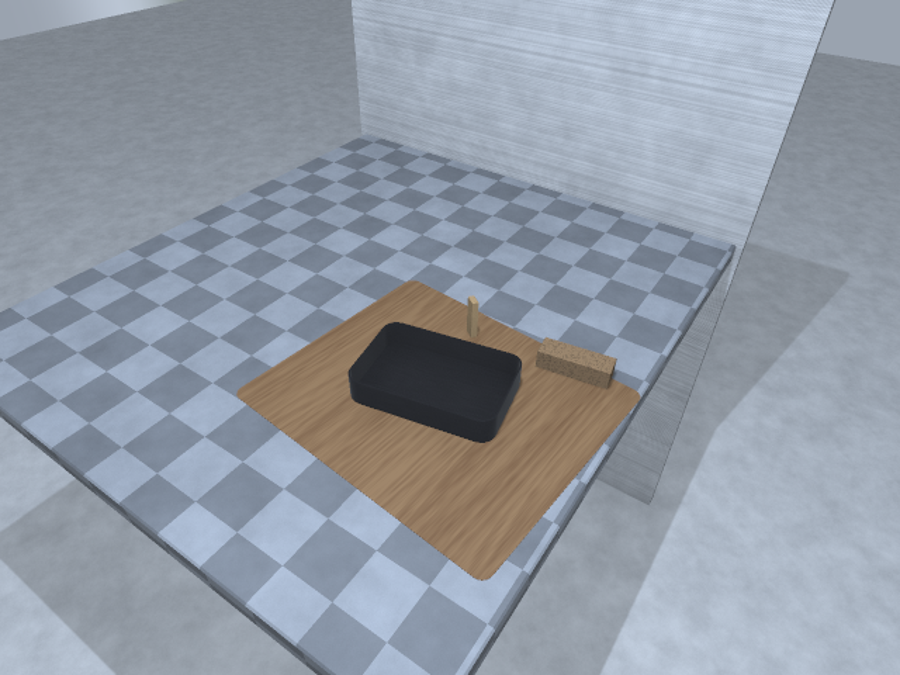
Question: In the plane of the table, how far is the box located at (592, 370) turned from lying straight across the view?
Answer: approx. 26 degrees

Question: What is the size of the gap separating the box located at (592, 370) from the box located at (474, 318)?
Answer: approx. 8.3 cm

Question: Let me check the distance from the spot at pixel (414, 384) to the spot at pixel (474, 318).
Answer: approx. 11.4 cm

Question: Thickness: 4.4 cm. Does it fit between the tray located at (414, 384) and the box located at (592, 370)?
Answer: nope

